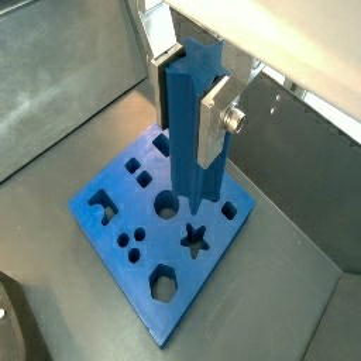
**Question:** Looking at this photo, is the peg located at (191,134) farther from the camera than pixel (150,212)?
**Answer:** no

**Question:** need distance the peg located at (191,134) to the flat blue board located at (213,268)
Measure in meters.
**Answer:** About 0.247 m, straight-line.

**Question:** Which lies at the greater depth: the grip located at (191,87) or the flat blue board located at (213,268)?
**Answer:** It would be the flat blue board.

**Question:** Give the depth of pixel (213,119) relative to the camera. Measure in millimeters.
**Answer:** Estimated at 108 mm.

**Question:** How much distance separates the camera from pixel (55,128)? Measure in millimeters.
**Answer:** The camera is 484 mm from pixel (55,128).

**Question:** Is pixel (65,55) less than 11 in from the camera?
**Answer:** no

